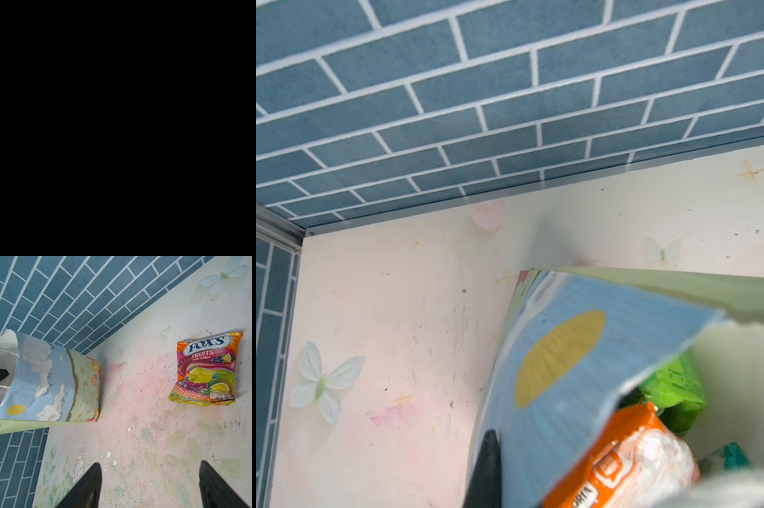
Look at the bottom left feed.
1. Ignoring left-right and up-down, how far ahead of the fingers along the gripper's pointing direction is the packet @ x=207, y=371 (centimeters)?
I'd say 19.0 centimeters.
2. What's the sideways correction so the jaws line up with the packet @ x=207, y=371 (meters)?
0.115 meters to the right to line up with the packet @ x=207, y=371.
